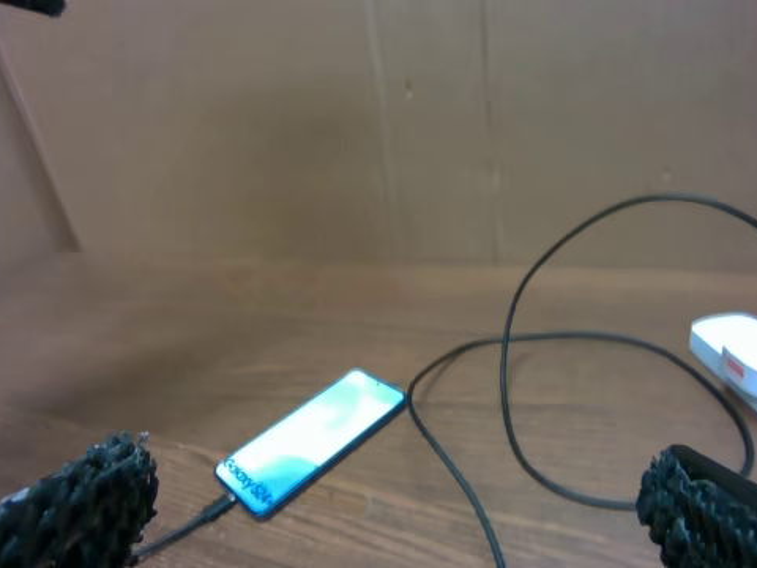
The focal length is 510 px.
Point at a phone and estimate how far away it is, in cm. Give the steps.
Position in the image: (283, 459)
Opposite edges: (237, 496), (381, 380)
Size in the image = √((381 - 237)² + (496 - 380)²) = 185 px
Actual size ≈ 15.6 cm
Depth = focal length × actual size / size in the image = 510 × 15.6 / 185 = 43.0 cm
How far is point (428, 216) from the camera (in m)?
0.69
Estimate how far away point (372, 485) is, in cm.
38.3
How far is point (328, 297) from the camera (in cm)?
66.6
